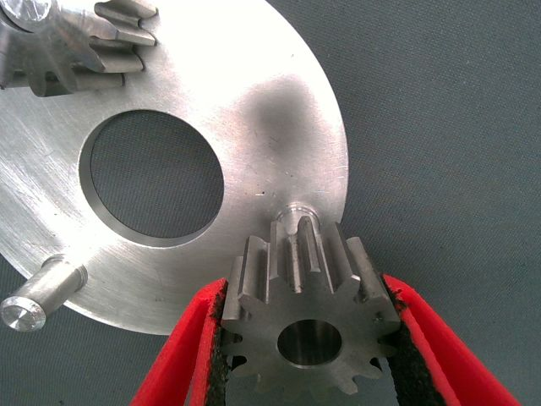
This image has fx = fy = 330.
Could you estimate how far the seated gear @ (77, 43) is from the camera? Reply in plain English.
6.9 cm from the camera.
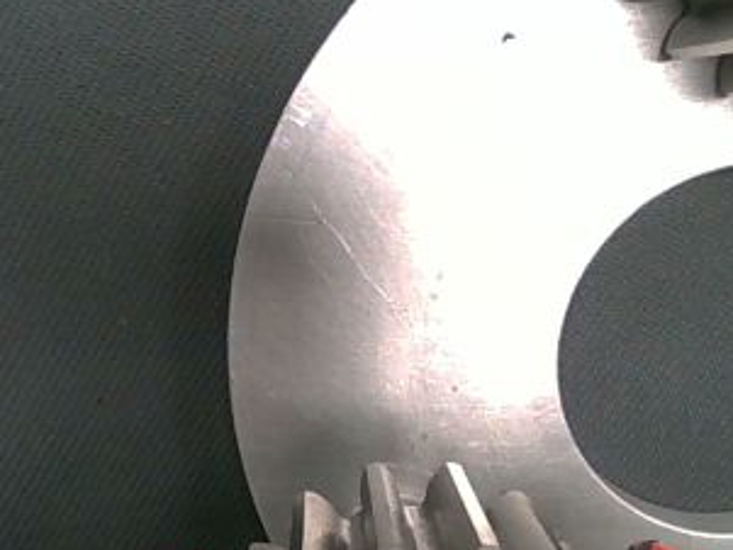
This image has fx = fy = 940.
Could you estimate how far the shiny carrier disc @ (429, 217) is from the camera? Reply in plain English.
11.6 cm from the camera.
